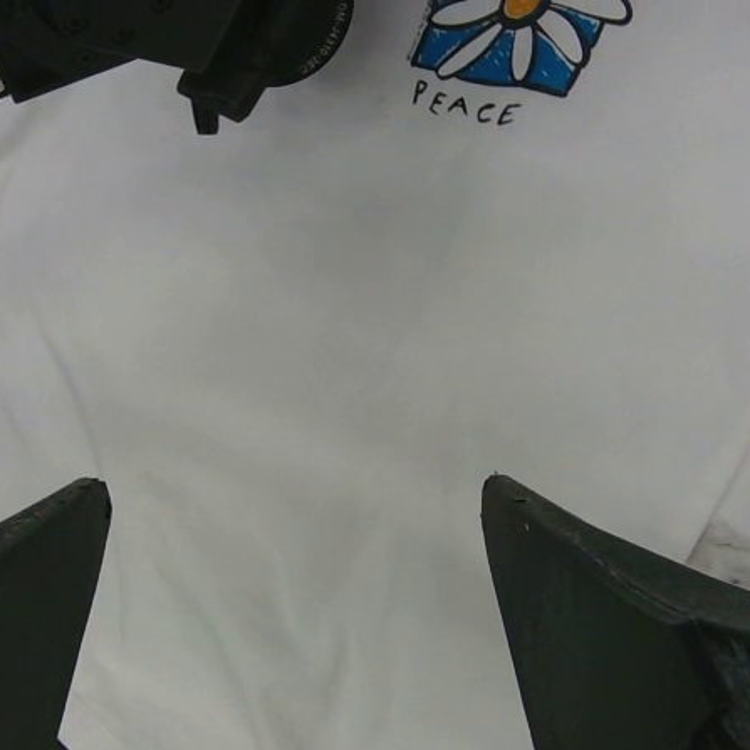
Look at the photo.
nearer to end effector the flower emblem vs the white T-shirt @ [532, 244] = white T-shirt
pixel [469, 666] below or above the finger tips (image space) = below
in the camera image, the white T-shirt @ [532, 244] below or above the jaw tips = above
